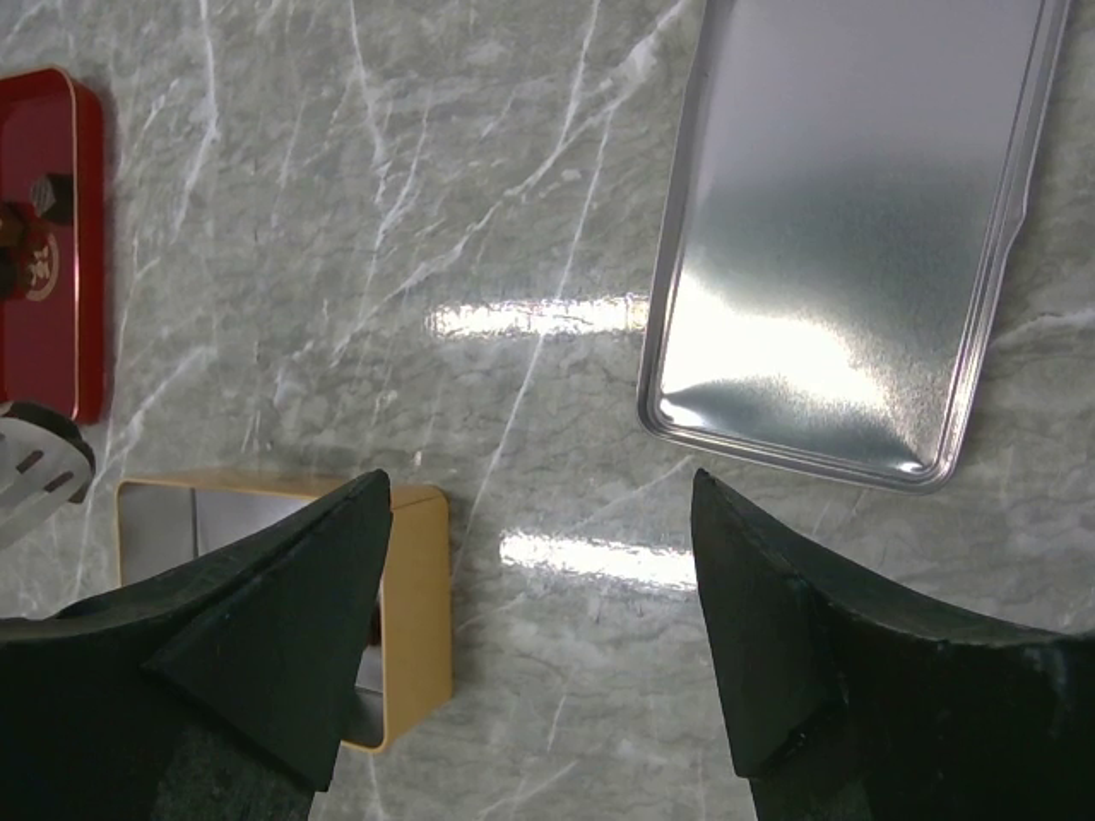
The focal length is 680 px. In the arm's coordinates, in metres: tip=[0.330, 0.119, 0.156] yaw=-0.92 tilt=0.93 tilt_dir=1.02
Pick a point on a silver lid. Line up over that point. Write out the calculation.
Silver lid: pixel (839, 240)
Where the gripper would land: (704, 442)
Gap right in the picture ≈ 0.050 m
Gap up in the picture ≈ 0.077 m
Picture right, in the arm's axes = (cos(yaw), sin(yaw)) = (cos(-0.92), sin(-0.92)) = (0.606, -0.796)
Picture up, in the arm's axes = (-sin(yaw), cos(yaw)) = (0.796, 0.606)
Move = gap right · picture right + gap up · picture up = 0.050 · (0.606, -0.796) + 0.077 · (0.796, 0.606) = (0.092, 0.007) m
Goal = tip + move = (0.330, 0.119) + (0.092, 0.007) = (0.422, 0.126) m
Length of the move = √(0.092² + 0.007²) = 0.092 m
Lined up before the move (within 0.02 m)? 0.092 ≥ 0.02, so no
